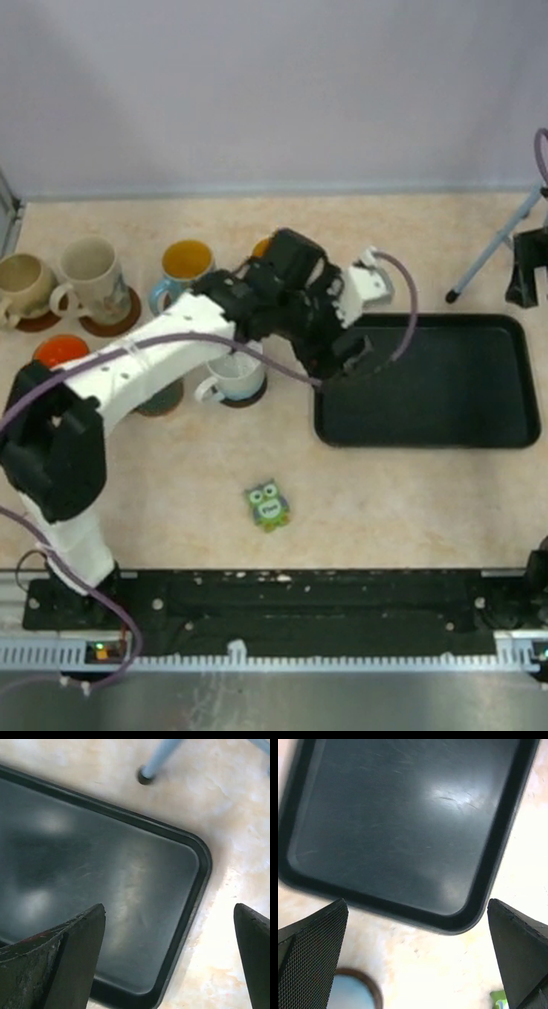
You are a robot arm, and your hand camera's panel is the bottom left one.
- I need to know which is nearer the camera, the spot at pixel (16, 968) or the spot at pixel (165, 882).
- That's the spot at pixel (16, 968).
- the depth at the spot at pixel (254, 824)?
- 10.4 inches from the camera.
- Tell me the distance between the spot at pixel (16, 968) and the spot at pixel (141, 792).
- roughly 10.1 inches
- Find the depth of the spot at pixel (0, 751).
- Estimated at 13.0 inches.
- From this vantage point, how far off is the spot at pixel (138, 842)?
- Its depth is about 11.9 inches.
